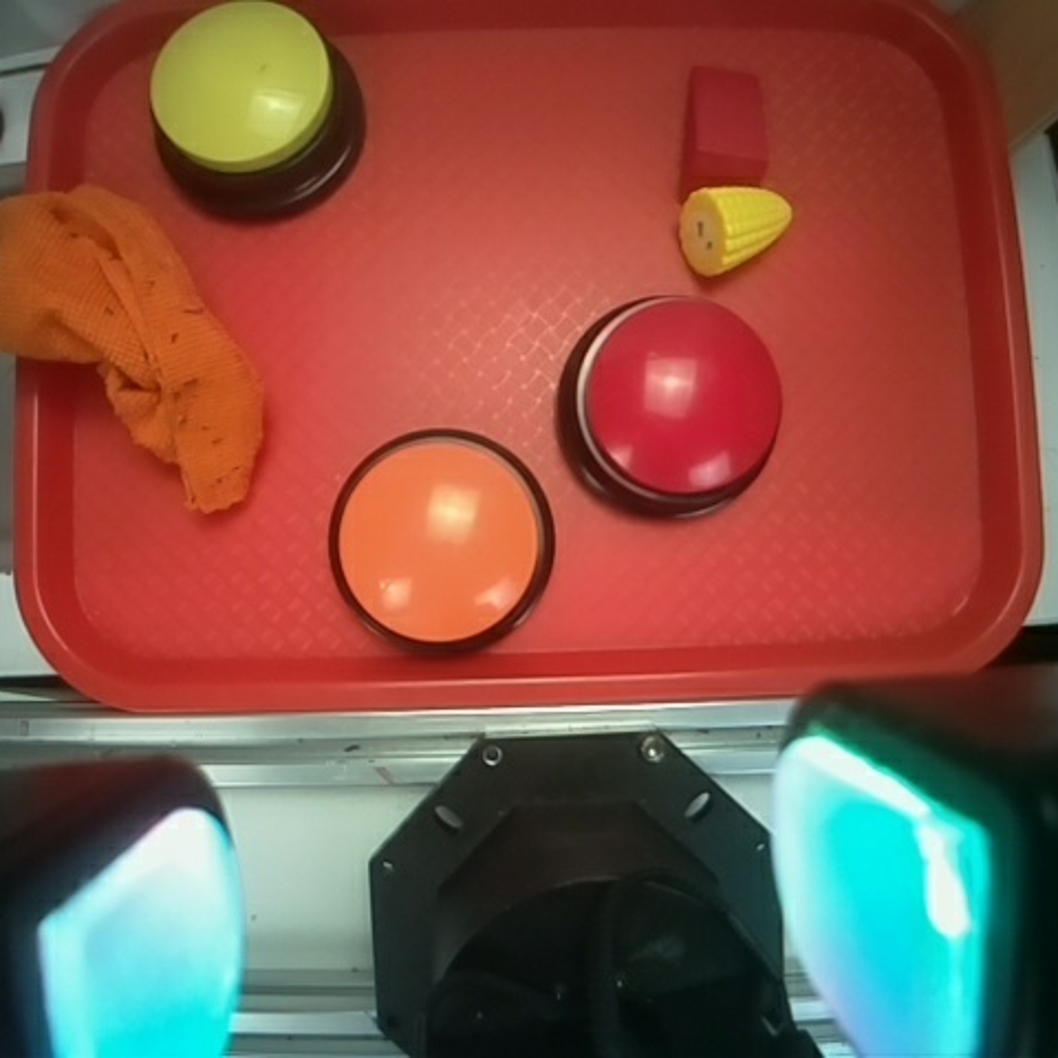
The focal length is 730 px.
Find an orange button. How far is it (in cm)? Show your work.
Position in the image: (441, 541)
Opposite edges: (331, 541), (552, 541)
Apparent span = 552 - 331 = 221 px
True span: about 7.9 cm
Depth = focal length * true span / apparent span = 730 * 7.9 / 221 = 26.1 cm
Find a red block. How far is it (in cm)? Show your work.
Position in the image: (724, 120)
Opposite edges: (685, 131), (766, 135)
Apparent span = sqrt((766 - 685)^2 + (135 - 131)^2) = 81 px
True span: about 3.2 cm
Depth = focal length * true span / apparent span = 730 * 3.2 / 81 = 28.8 cm
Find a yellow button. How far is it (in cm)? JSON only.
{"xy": [245, 89], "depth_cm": 26.1}
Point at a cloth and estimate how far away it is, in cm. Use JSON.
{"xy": [117, 331], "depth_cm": 23.3}
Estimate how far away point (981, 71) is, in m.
0.292
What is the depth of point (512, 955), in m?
0.192
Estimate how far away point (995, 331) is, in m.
0.291
